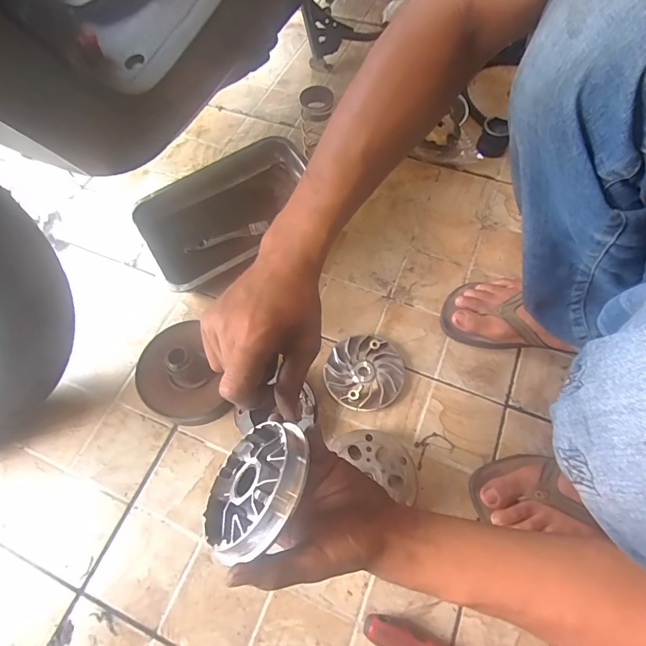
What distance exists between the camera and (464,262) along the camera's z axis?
63.7 centimetres

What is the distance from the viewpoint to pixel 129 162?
43.7 centimetres

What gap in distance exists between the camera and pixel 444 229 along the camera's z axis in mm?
670

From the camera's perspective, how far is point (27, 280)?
43.8 centimetres

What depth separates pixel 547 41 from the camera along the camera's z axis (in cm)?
23.5

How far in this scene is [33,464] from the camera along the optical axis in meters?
0.52

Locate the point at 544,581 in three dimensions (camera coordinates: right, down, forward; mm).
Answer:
(156, 182, 277)

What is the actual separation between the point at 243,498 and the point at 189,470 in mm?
263

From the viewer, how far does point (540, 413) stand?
0.53 meters

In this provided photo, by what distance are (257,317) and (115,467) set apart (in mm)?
390

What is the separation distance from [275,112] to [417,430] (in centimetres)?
68.9

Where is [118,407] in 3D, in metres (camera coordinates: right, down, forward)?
(-0.286, 0.119, 0.549)

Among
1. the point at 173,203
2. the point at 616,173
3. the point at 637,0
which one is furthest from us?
the point at 173,203

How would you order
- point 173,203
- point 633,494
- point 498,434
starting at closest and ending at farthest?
point 633,494 < point 498,434 < point 173,203

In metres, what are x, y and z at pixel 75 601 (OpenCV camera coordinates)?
(-0.286, 0.322, 0.453)

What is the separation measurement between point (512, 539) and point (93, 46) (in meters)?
0.60

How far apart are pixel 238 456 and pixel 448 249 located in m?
0.48

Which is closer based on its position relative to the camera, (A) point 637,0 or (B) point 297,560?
(A) point 637,0

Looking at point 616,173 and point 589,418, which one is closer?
point 589,418

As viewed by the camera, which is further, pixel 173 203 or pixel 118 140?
pixel 173 203

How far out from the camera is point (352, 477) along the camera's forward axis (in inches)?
13.42

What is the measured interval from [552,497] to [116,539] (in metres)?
0.51

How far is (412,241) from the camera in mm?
657
